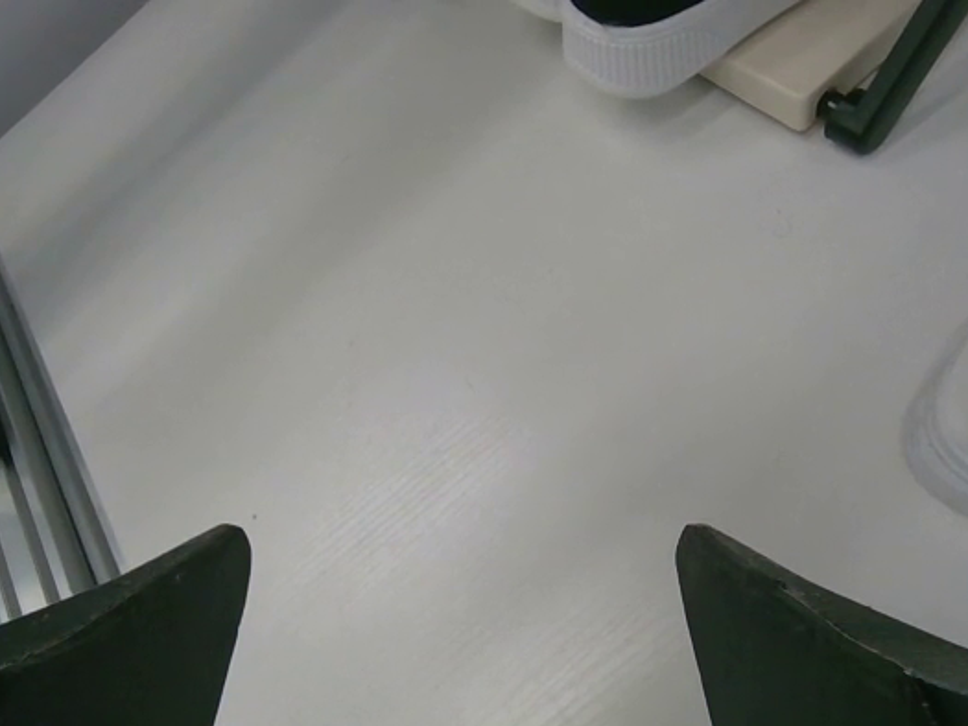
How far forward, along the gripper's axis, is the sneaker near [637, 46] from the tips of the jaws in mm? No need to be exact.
about 298 mm
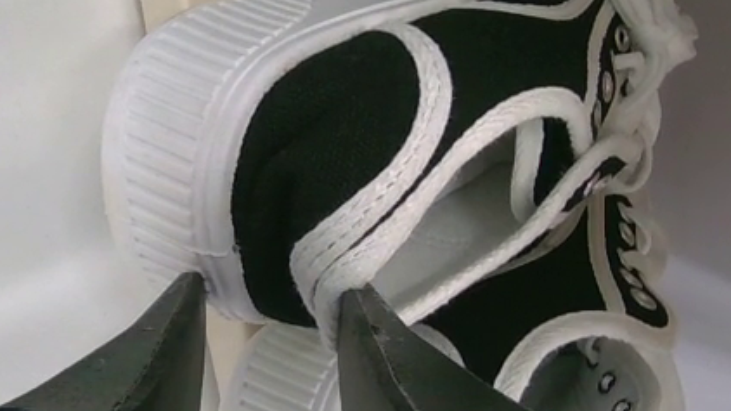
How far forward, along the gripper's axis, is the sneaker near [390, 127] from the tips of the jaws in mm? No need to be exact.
about 11 mm
